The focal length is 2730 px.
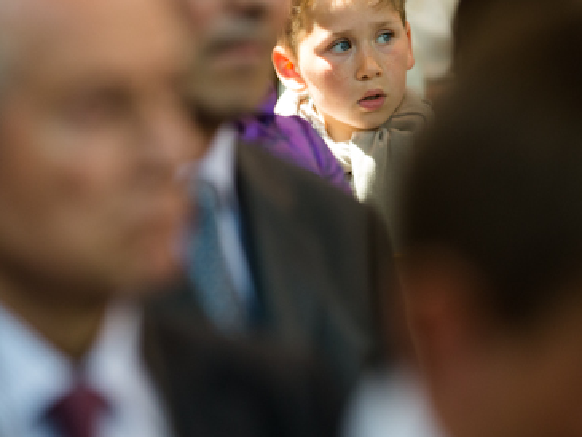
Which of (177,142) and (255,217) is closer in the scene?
(177,142)

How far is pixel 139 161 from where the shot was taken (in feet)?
8.90

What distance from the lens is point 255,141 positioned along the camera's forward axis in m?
4.84

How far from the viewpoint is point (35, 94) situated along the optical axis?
8.77 ft

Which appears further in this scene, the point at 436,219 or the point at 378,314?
the point at 378,314

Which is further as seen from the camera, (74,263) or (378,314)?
(378,314)

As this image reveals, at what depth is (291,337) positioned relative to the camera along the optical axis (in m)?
3.64

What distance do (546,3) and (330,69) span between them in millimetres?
4290

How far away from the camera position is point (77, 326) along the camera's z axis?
9.25ft

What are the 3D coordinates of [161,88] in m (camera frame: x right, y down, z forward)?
(-0.13, -0.13, 2.76)

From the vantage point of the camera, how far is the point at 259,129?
490 centimetres

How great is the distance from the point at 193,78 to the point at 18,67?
105 centimetres

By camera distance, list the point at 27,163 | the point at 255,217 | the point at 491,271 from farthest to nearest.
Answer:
1. the point at 255,217
2. the point at 27,163
3. the point at 491,271

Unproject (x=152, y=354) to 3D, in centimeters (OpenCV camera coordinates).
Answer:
(-14, 14, 286)

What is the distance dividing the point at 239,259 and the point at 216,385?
0.92 m

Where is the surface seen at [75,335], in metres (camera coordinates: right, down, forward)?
(-0.22, 0.12, 2.82)

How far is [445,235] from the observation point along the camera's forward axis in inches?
61.5

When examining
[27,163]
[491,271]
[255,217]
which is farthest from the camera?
[255,217]

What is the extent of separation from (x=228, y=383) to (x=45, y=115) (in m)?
0.40

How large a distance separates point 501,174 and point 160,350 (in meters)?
1.40

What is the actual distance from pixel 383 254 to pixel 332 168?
1.16m

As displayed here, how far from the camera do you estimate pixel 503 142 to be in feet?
5.04

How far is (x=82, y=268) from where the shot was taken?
2720 mm
